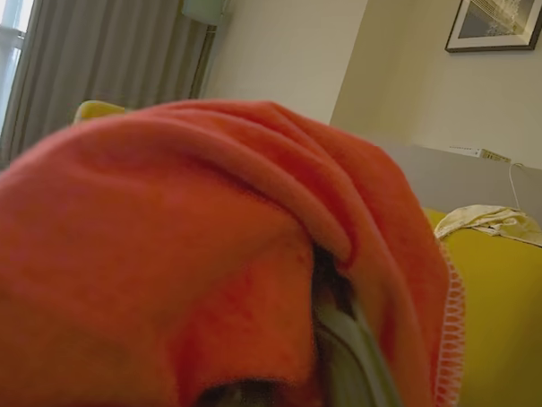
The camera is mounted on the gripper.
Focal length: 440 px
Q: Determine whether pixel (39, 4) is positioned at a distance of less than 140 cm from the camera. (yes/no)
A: No
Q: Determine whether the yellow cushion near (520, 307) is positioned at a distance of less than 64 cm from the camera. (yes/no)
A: No
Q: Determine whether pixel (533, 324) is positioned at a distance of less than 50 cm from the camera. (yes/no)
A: No
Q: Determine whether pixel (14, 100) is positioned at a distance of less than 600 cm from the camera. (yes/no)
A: Yes
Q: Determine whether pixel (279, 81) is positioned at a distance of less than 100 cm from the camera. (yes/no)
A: No
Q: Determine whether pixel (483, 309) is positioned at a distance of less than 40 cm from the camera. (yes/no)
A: No
